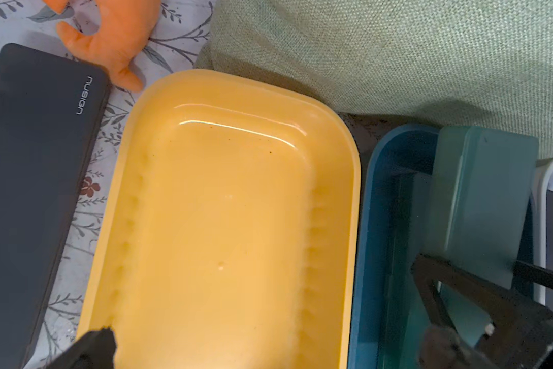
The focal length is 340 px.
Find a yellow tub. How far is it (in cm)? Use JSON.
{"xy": [222, 278], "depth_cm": 26.6}
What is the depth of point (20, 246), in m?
0.22
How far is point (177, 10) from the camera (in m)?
0.30
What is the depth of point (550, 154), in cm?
29.1
